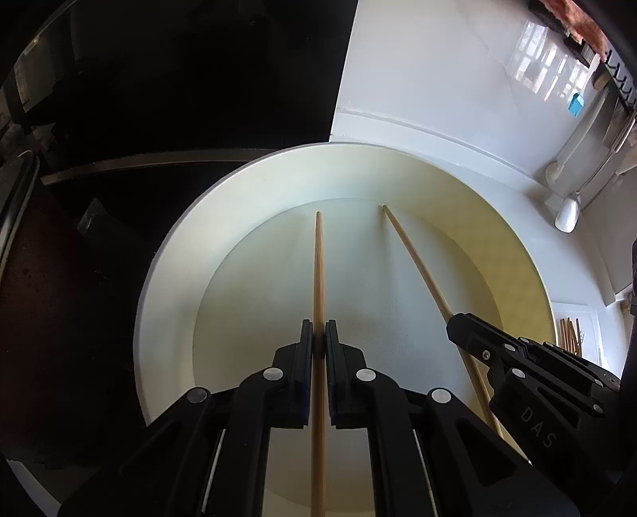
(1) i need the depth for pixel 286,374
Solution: Estimated at 7.9 centimetres.
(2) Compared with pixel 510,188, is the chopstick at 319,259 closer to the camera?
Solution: Yes.
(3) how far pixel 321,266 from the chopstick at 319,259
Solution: I'd say 0.7 centimetres.
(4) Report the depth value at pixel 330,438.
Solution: Looks like 12.7 centimetres.
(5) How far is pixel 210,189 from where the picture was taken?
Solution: Looks like 13.5 centimetres.
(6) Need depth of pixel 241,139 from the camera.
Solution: Looks like 25.2 centimetres.
